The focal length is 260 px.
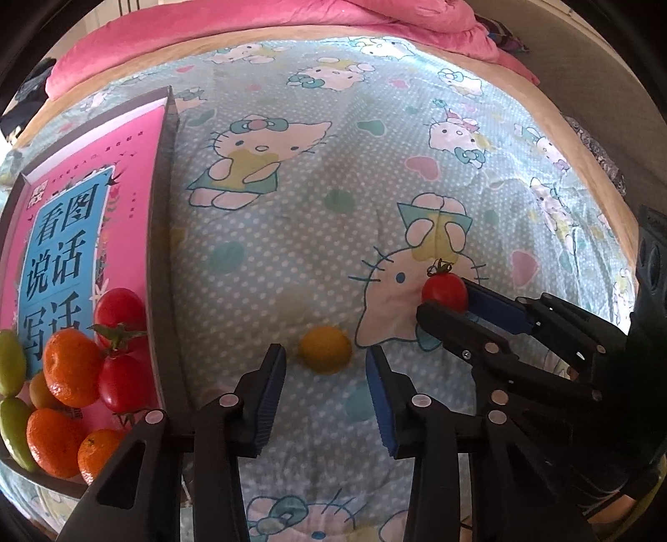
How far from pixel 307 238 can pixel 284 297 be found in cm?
3.8

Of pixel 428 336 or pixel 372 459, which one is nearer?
pixel 372 459

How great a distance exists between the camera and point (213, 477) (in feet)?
0.150

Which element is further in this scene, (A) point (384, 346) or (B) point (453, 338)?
(A) point (384, 346)

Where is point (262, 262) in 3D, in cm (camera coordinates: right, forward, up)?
(-3.7, 13.9, 1.3)

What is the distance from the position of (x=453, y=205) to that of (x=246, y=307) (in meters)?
0.167

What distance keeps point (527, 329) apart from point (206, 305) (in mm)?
180

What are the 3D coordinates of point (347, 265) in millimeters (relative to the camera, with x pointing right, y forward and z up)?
(11, 148, 12)

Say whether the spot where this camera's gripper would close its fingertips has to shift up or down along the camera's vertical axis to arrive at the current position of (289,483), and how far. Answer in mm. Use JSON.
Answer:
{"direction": "down", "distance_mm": 64}

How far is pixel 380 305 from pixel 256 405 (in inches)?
3.57

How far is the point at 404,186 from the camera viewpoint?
0.587 ft

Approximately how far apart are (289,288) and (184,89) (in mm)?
289

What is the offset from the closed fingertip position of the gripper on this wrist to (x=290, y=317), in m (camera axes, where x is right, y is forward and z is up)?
(-0.020, 0.002, 0.018)

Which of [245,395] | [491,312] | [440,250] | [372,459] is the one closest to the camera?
[245,395]

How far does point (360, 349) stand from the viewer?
133 mm

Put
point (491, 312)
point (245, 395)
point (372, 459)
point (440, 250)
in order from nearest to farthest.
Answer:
1. point (245, 395)
2. point (372, 459)
3. point (491, 312)
4. point (440, 250)

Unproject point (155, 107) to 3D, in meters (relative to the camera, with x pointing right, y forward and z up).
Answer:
(-0.163, 0.156, 0.167)

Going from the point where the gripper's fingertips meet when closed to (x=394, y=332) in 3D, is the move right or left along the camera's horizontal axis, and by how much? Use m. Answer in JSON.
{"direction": "right", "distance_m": 0.037}

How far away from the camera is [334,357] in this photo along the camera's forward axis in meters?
0.118

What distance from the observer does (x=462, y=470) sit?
0.106 metres

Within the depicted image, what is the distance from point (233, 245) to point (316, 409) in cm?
10.0

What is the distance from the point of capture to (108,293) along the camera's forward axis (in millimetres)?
90

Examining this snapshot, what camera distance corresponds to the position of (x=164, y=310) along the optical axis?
0.108 metres

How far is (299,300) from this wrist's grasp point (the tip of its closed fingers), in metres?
0.031

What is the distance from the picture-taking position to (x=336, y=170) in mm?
173

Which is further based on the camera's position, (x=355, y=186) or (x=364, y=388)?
(x=355, y=186)

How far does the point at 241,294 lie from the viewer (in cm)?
13.1
